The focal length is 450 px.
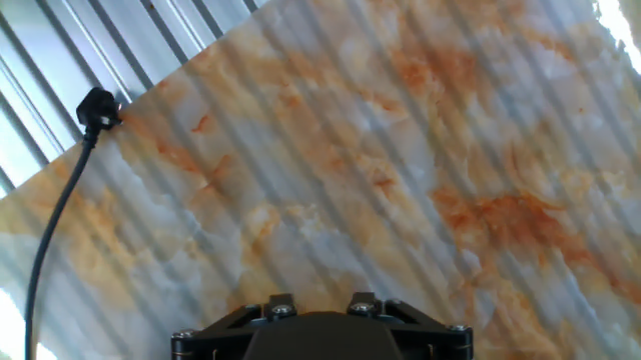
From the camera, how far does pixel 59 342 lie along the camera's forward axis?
43.3 centimetres

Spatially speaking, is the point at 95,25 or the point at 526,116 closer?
the point at 95,25

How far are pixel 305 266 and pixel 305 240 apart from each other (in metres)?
0.026

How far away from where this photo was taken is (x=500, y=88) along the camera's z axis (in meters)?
0.438

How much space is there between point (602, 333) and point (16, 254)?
581 mm

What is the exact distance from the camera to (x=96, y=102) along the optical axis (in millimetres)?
394

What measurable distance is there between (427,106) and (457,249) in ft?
0.472

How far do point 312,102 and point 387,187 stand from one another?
0.109 meters

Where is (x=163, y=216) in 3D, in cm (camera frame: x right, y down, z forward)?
(-15.3, 2.8, 43.0)

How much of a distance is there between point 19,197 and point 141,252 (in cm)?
12.2

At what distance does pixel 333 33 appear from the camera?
16.79 inches

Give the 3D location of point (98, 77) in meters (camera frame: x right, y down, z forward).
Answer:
(-0.208, -0.101, 0.418)

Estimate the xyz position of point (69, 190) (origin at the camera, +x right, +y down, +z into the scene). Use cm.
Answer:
(-23.3, 0.4, 41.5)

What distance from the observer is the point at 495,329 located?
1.496 ft

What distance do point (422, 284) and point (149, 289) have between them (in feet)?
0.868

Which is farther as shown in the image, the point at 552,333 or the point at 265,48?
the point at 552,333

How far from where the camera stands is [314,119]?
0.432m

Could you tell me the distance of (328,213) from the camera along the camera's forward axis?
43.9 centimetres

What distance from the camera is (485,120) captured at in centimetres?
44.0

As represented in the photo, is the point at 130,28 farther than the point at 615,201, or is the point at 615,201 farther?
the point at 615,201

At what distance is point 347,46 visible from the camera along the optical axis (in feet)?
1.405
